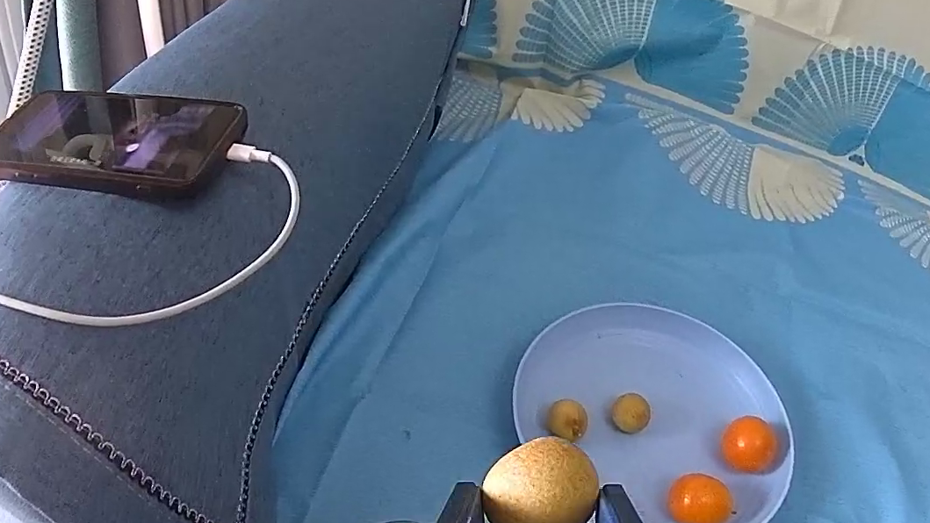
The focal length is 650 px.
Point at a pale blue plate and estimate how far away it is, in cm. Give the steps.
Location: (593, 354)
Edges: (540, 333), (785, 495)
Size in pixels = √((785 - 540)² + (495 - 333)²) = 294 px
Physical size ≈ 20.0 cm
Distance from the camera = focal length · physical size / size in pixels = 650 · 20.0 / 294 = 44.2 cm
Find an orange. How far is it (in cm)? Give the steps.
Location: (748, 442)
Edges: (749, 416), (749, 471)
Size in pixels = 471 - 416 = 55 px
Physical size ≈ 3.7 cm
Distance from the camera = focal length · physical size / size in pixels = 650 · 3.7 / 55 = 43.7 cm
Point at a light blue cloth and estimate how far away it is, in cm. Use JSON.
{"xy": [519, 224], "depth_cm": 55.0}
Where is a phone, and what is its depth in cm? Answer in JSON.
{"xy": [90, 141], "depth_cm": 27.8}
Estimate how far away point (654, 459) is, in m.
0.42
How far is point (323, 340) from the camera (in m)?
0.42
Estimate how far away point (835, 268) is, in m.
0.60
